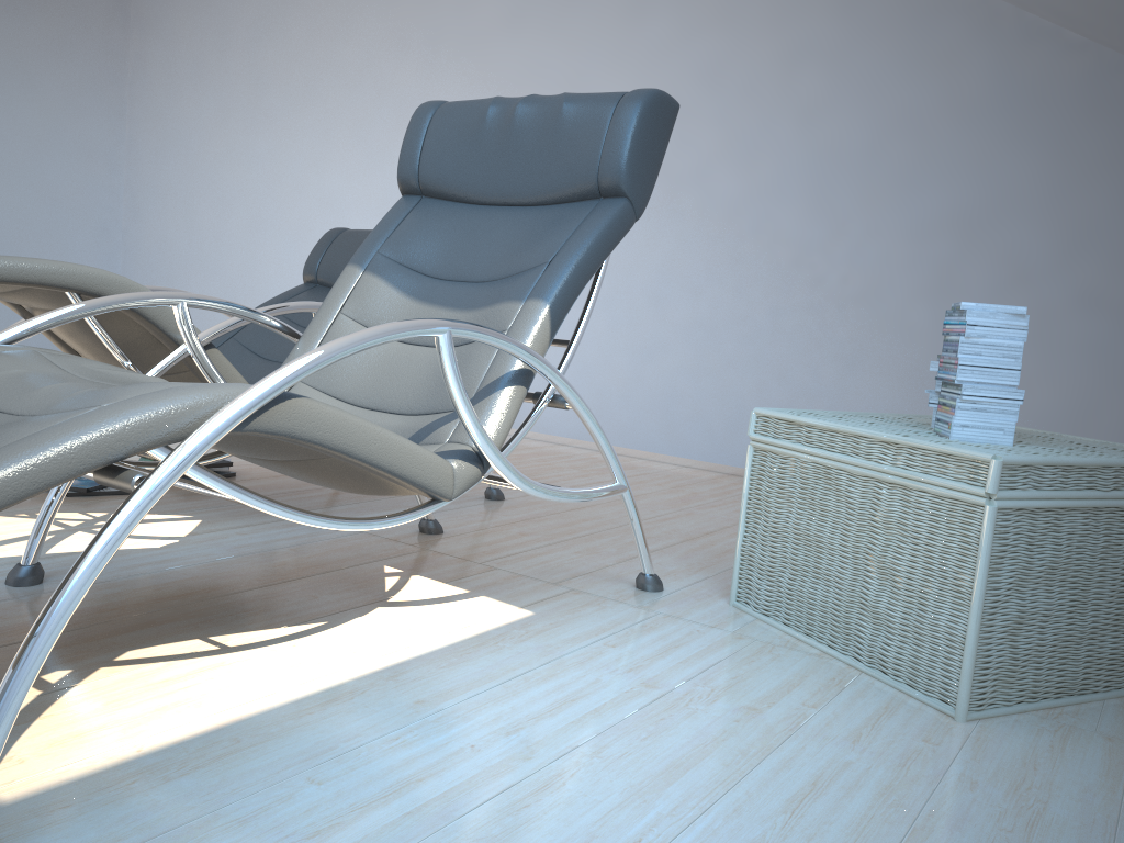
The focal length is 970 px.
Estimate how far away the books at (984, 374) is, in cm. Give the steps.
Edge pixels: (977, 303), (977, 443)
Actual size ≈ 30.6 cm
Apparent size = 443 − 303 = 140 px
Distance from the camera = focal length × actual size / apparent size = 970 × 30.6 / 140 = 212.0 cm
